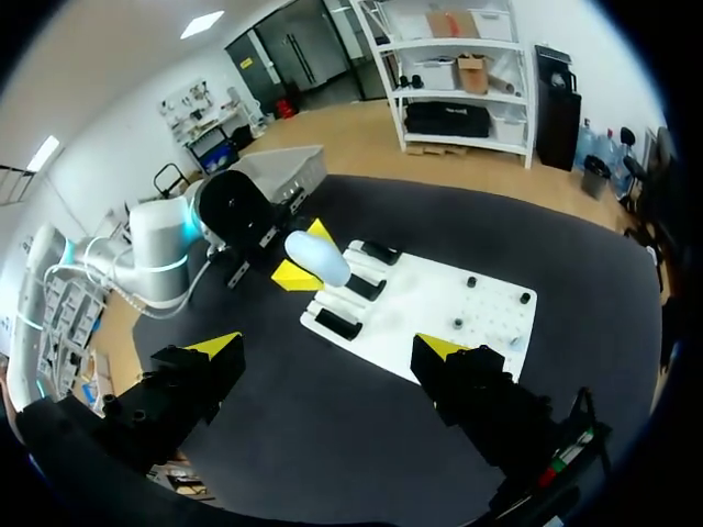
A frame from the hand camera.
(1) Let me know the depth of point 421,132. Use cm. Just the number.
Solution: 166.9
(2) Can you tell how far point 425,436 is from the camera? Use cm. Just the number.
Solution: 18.2
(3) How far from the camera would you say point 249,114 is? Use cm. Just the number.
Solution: 371.1
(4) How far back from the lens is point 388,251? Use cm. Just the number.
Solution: 32.1
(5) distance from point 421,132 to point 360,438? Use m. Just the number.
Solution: 2.045
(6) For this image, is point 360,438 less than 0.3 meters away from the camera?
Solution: yes
